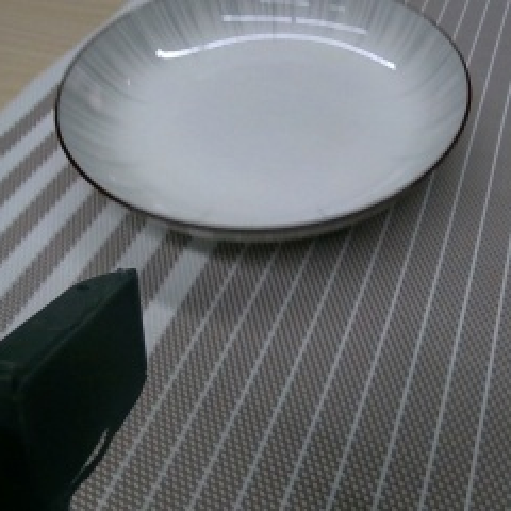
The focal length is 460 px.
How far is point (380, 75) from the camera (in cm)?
24.1
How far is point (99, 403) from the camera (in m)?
0.07
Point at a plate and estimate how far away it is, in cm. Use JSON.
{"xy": [258, 113], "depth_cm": 24.0}
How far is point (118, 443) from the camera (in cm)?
14.8
